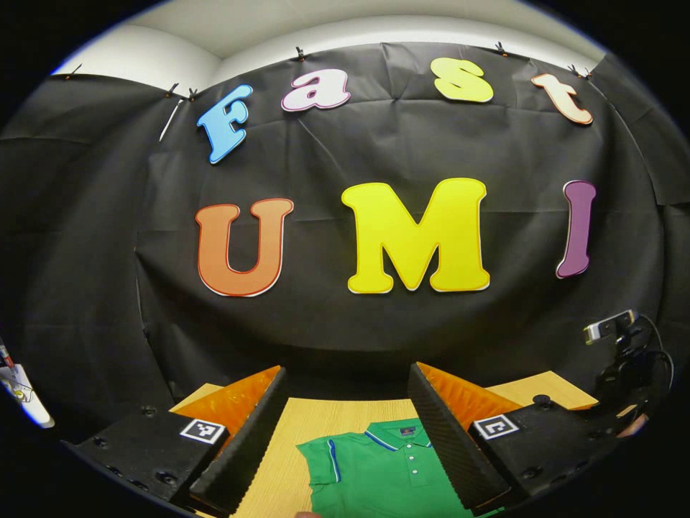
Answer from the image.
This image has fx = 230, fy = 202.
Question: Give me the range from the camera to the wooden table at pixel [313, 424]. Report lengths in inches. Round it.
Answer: about 15 in

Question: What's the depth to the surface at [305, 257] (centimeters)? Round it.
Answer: about 52 cm

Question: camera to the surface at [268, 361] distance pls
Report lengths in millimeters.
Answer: about 522 mm

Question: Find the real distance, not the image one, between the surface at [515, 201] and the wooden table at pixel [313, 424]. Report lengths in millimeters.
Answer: about 734 mm

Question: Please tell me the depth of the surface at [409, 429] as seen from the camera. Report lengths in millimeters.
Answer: about 337 mm

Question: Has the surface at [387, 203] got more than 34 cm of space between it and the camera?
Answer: yes

